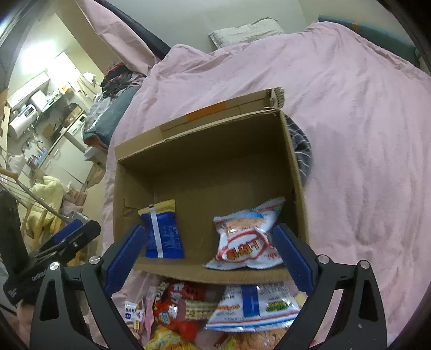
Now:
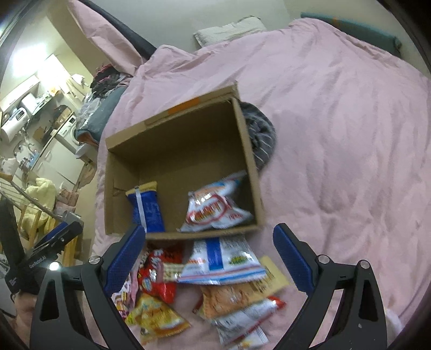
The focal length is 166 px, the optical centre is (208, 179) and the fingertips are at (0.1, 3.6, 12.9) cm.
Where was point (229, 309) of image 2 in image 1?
out of view
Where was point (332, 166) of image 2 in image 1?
[370, 193]
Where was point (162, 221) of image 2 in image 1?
[181, 246]
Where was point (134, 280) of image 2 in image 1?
[148, 310]
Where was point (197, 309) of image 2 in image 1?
[220, 344]
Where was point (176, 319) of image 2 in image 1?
out of view
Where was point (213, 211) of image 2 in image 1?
[250, 249]
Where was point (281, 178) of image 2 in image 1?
[319, 205]
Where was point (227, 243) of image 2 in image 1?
[266, 287]
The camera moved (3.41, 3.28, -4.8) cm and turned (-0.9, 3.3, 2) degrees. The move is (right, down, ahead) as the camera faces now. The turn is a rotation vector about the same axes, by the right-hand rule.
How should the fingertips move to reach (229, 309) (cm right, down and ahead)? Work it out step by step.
Match in image 1: out of view, so can't triangulate
Depth ≈ 15.0 cm
Right of the camera ≈ 2.4 cm
Down from the camera ≈ 15.4 cm
From the fingertips = (right, down, depth) − fingertips = (2.4, 15.4, 15.0) − (0.1, 3.6, 12.9) = (2.3, 11.8, 2.1) cm
Between the fingers? no
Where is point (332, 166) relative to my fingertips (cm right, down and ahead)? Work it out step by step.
Match in image 1: (370, 193)
Lens distortion: too large to triangulate
Depth ≈ 23.1 cm
Right of the camera ≈ 21.6 cm
Down from the camera ≈ -2.2 cm
From the fingertips = (right, down, depth) − fingertips = (21.6, -2.2, 23.1) − (0.1, 3.6, 12.9) = (21.5, -5.8, 10.2) cm
Between the fingers? no
